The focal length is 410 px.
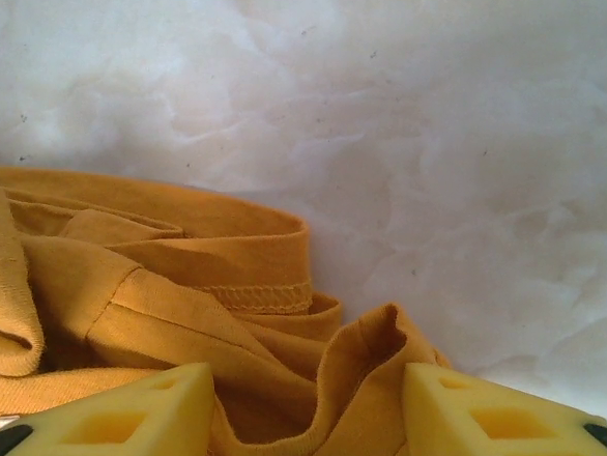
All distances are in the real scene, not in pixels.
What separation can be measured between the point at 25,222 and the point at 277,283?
82 mm

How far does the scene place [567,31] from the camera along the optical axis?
0.108 m

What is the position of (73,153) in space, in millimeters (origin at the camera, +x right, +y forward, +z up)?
(-77, 136, 25)

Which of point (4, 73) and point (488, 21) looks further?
point (4, 73)

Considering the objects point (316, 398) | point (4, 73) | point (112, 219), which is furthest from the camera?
point (4, 73)

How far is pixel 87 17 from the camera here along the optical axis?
0.134m

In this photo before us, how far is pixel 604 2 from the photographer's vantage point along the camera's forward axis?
0.350 ft

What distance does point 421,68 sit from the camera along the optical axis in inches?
4.55

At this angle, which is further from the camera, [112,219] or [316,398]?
[112,219]

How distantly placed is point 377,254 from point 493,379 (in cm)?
4.8

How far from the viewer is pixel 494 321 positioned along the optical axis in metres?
0.114

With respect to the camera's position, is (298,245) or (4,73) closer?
(298,245)

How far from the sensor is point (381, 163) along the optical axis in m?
0.118

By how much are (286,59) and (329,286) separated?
0.228 feet

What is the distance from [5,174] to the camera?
0.136 meters

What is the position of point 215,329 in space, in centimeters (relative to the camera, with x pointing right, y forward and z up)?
(-2.2, 10.1, -2.5)

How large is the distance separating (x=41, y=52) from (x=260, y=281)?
4.35 inches

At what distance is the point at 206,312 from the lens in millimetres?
102

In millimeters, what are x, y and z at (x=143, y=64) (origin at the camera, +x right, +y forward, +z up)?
(-52, 131, 53)

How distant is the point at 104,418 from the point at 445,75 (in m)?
0.116

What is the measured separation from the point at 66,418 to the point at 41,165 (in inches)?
4.03

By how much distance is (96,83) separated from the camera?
134 mm

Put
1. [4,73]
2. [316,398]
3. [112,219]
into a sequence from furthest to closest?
[4,73], [112,219], [316,398]
